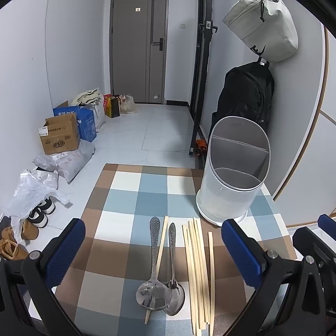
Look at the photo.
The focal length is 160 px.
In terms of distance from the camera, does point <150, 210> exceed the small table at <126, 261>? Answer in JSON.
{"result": true}
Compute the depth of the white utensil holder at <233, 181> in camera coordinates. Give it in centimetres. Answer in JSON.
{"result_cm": 24}
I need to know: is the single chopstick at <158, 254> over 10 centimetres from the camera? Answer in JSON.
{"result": true}
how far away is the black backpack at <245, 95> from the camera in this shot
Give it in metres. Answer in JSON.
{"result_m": 0.42}
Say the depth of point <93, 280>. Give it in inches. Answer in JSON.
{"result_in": 7}
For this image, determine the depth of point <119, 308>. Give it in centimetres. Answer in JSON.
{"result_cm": 14}
